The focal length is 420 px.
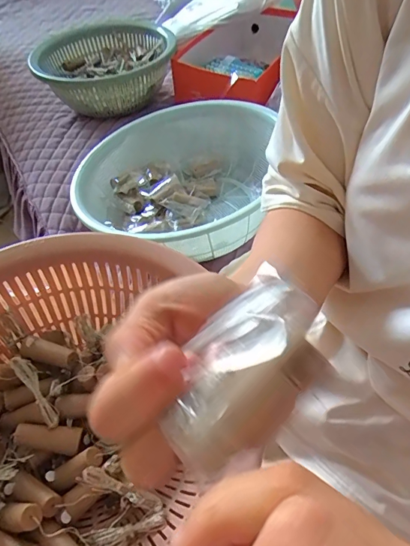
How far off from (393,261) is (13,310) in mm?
312

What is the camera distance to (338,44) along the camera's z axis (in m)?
0.242

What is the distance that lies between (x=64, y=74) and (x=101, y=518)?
2.727 ft

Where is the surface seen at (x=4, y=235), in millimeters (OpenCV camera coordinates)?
(-661, -122, 1395)

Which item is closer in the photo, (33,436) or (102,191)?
(33,436)

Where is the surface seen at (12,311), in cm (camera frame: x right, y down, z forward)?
(-17.1, 3.4, 37.6)

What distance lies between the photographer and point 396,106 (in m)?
0.231

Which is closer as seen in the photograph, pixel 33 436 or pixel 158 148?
pixel 33 436

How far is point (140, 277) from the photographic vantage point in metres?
0.371

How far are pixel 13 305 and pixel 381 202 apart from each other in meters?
0.312

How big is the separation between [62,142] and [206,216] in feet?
1.174

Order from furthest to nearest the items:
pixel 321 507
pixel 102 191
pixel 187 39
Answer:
1. pixel 187 39
2. pixel 102 191
3. pixel 321 507

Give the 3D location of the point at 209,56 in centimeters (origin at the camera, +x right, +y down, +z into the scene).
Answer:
(0.9, -44.9, 87.8)

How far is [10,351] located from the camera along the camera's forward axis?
38.0 centimetres

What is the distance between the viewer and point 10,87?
3.234 feet

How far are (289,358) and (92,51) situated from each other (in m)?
0.951

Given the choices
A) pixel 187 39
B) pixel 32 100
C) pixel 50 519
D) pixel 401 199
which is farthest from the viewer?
pixel 32 100

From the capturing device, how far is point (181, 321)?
173 mm

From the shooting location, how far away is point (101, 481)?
308 millimetres

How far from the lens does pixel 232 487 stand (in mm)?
112

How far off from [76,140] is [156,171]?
0.200 metres

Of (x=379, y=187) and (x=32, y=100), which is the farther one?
(x=32, y=100)

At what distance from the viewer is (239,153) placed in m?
0.740
